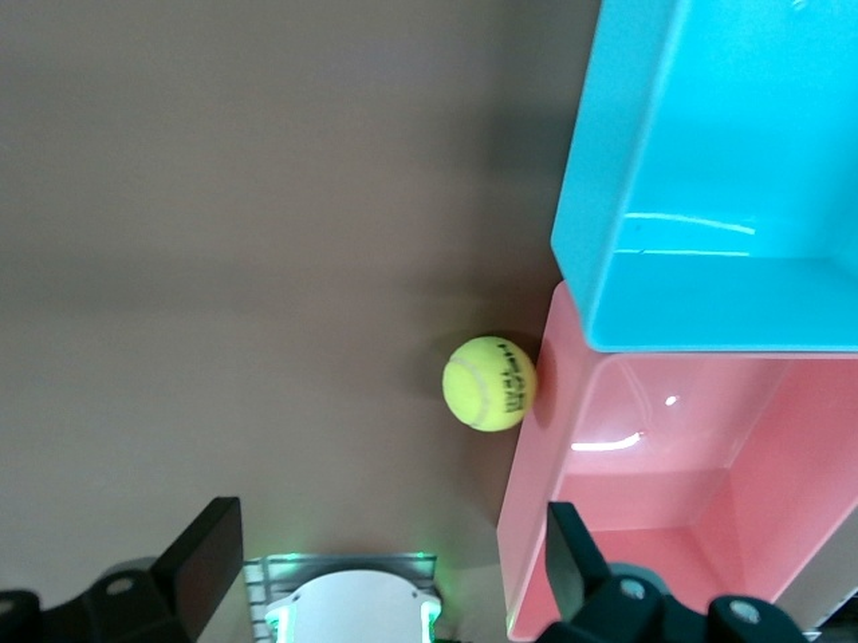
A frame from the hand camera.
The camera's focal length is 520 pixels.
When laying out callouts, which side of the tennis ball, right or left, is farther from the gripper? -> right
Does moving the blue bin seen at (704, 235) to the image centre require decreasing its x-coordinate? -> yes
